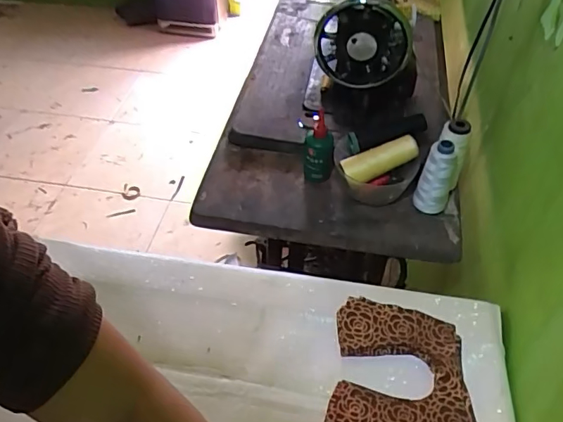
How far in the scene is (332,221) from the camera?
2.357 ft

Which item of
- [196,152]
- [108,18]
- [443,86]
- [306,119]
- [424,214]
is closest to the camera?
[424,214]

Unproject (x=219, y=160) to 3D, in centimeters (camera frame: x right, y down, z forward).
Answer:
(-9.8, -8.0, 78.8)

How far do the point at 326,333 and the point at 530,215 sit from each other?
0.934ft

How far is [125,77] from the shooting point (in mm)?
2366

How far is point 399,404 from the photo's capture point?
515 mm

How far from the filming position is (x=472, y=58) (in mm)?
813

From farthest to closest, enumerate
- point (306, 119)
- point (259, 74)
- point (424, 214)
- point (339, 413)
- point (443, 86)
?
point (443, 86) → point (259, 74) → point (306, 119) → point (424, 214) → point (339, 413)

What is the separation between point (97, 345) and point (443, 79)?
93.1cm

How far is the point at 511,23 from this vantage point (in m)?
0.73

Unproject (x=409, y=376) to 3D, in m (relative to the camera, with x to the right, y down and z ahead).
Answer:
(0.139, 0.180, 0.539)

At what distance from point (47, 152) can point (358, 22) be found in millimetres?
1407

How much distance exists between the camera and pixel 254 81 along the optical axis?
3.046 feet

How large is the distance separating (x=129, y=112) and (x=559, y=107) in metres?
1.81

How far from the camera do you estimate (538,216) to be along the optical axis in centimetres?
57.5

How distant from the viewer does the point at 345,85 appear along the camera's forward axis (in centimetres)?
78.0

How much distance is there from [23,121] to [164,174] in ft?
1.84

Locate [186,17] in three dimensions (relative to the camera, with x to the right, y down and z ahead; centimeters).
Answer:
(-46.2, -94.6, 242.0)

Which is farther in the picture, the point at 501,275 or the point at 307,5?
the point at 307,5

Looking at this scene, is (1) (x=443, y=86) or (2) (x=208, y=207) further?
(1) (x=443, y=86)

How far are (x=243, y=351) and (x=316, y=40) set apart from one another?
0.48 meters

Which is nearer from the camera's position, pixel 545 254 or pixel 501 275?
pixel 545 254

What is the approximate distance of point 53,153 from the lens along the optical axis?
5.777 ft
